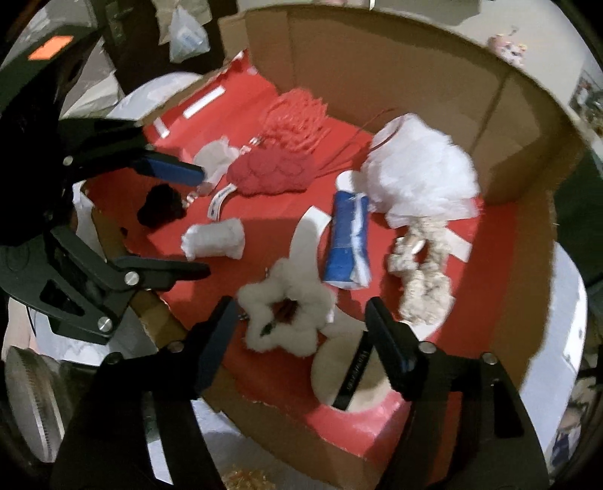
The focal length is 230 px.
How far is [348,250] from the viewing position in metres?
0.151

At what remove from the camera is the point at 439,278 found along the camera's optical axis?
0.411 ft

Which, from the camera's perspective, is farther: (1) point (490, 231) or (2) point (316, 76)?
(2) point (316, 76)

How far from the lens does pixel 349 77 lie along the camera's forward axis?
0.616 ft

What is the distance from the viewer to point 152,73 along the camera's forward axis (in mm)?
752

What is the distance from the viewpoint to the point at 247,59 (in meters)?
0.225

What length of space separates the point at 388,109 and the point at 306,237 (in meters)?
0.153

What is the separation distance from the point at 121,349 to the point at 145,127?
220mm

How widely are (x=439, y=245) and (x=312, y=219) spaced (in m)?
0.099

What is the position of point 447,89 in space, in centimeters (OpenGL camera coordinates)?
(12.3, 12.6, -13.4)

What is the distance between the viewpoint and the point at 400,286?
0.510ft

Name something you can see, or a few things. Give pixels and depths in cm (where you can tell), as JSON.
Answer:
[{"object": "fluffy white ring", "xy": [288, 315]}, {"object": "knotted rope toy", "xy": [424, 279]}, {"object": "round tan puff", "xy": [354, 371], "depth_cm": 12.0}]

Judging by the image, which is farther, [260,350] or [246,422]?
[260,350]

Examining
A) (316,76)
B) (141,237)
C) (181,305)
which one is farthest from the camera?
(316,76)

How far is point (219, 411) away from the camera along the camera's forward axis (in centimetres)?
9.1

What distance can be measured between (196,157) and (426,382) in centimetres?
24.4

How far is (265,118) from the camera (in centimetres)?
18.8

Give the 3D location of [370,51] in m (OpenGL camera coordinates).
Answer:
(0.064, 0.170, -0.151)
